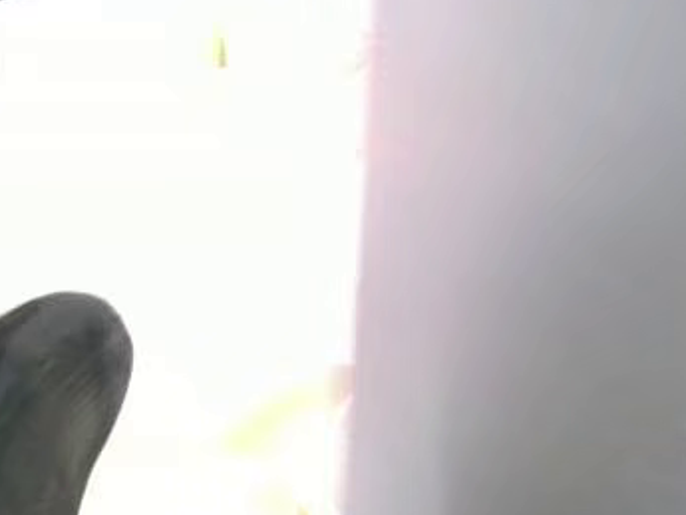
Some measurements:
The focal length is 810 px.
- the depth at the spot at (498, 402)?
- 0.066m
- Please report the distance between the lens and the spot at (424, 287).
- 0.063m
- How far is the spot at (553, 354) from the spot at (531, 173)?
- 0.015m
- Under 0.03m from the camera, the spot at (553, 354)? Answer yes or no.
- No
- What is the depth value of the spot at (531, 173)?
- 0.057m
- I want to know how far the spot at (366, 183) is from the camera.
- 0.060m
- From where this photo was taken, how far away is the spot at (531, 193)?
- 0.058m
- Could you estimate how far the spot at (482, 277) is from the camera?
- 0.061m
